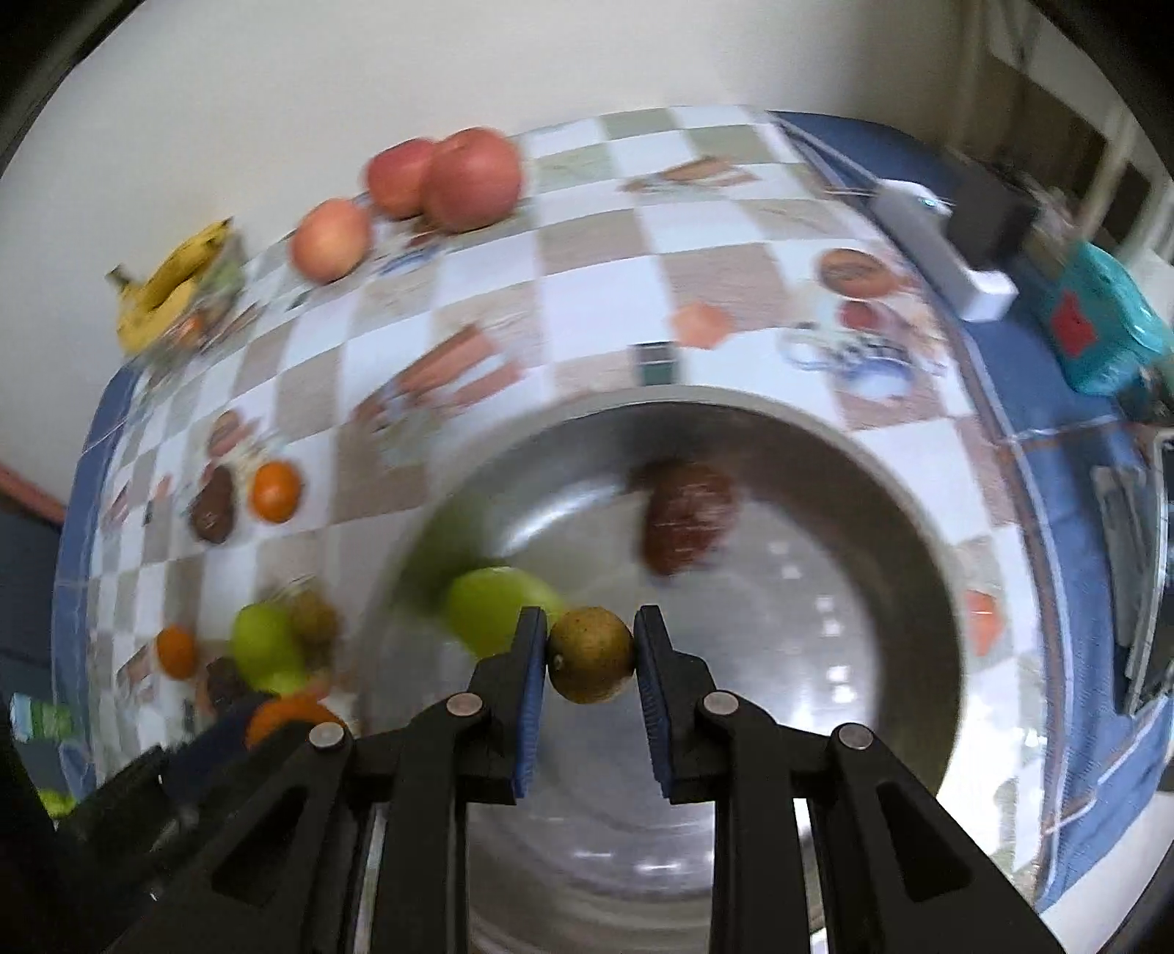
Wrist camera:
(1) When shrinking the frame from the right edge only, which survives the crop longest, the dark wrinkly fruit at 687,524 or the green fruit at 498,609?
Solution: the green fruit
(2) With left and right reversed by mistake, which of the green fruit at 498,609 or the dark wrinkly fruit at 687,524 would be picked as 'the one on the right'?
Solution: the green fruit
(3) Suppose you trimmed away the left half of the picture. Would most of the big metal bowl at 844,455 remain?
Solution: yes
